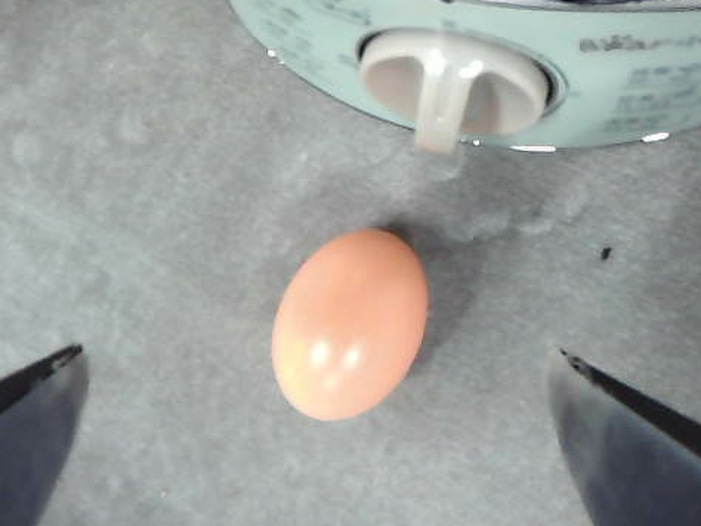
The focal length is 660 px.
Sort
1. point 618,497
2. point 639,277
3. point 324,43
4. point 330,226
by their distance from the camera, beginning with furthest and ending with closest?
point 330,226
point 639,277
point 324,43
point 618,497

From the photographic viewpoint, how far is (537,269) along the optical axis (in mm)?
212

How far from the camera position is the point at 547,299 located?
0.693 ft

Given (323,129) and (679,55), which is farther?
(323,129)

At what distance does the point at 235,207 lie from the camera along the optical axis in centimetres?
23.4

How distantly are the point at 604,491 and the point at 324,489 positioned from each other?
0.120 meters

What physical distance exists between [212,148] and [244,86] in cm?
2.5

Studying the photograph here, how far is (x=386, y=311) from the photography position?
0.188 metres

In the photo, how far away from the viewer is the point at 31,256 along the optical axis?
0.812ft

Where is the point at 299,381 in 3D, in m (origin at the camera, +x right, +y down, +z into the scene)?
(-0.015, 0.034, 0.190)

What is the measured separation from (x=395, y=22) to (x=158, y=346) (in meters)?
0.158

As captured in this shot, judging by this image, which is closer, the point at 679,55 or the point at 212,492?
the point at 679,55

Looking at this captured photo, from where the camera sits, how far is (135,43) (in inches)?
9.70

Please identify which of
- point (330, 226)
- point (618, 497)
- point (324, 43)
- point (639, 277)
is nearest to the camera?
point (618, 497)

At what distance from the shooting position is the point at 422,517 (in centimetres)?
21.3

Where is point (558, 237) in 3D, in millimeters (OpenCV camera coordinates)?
(65, -8, 212)

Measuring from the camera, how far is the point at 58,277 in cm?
24.5

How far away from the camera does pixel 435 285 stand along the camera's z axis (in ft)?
0.717

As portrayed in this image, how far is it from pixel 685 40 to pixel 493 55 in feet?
0.100

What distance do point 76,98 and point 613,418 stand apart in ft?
0.720

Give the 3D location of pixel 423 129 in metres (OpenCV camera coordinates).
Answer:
(0.015, -0.027, 0.135)

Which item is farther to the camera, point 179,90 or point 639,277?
point 179,90

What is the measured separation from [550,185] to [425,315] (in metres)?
0.060
